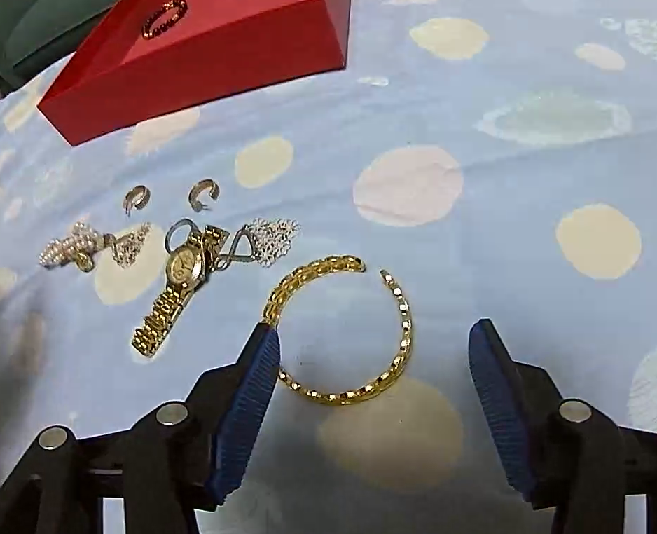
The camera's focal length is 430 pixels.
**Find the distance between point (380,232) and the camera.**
around 17.5 centimeters

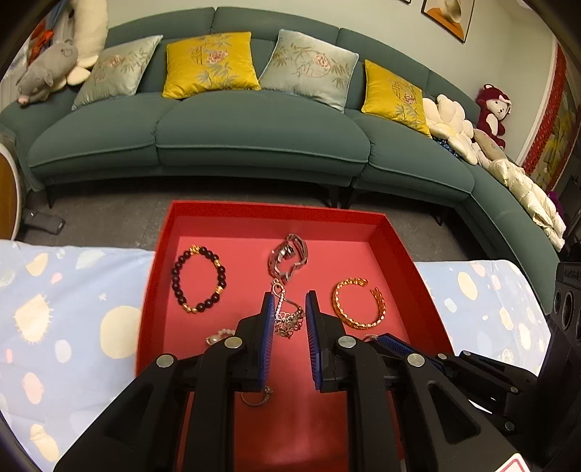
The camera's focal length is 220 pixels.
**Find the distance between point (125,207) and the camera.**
around 73.9 centimeters

